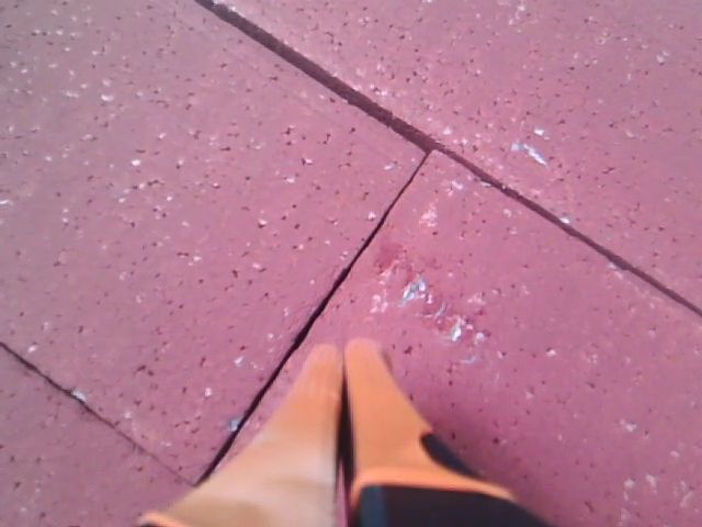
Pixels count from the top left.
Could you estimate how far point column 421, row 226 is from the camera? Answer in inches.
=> About 6.6 inches.
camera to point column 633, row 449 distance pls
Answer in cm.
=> About 15.4 centimetres.
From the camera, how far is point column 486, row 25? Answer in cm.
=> About 19.1 centimetres.
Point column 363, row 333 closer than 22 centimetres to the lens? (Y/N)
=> Y.
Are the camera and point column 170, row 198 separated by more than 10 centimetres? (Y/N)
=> Y.
